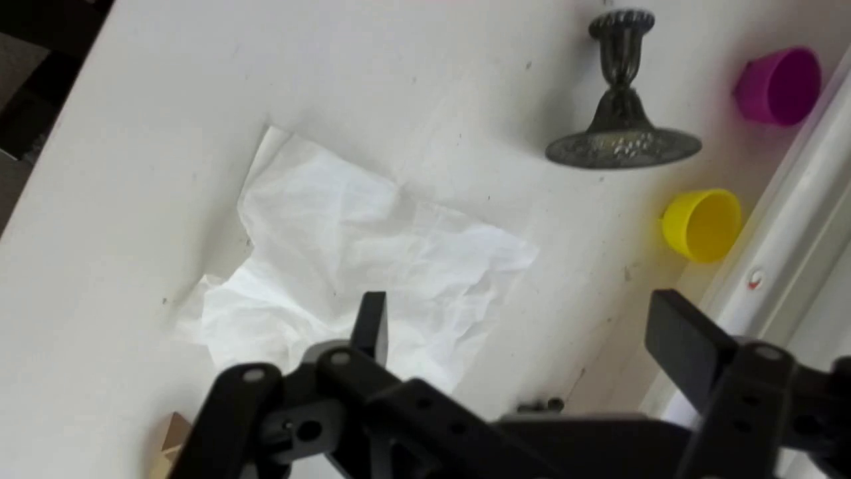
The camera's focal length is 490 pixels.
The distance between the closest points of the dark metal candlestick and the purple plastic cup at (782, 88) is 89 mm.
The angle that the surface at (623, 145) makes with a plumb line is 41°.
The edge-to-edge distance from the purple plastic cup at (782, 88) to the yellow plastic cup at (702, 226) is 62 mm.
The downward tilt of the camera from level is 66°.
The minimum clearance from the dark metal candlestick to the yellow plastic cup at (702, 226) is 51 mm.
